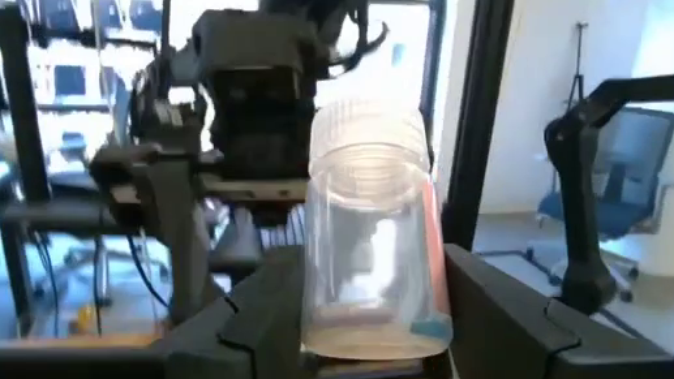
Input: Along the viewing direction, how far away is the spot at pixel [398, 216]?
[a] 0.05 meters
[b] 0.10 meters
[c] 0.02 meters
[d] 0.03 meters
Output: b
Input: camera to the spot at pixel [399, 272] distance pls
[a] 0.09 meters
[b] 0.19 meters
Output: a
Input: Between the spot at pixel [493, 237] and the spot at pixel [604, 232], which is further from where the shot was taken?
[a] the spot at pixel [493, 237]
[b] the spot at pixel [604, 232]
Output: a
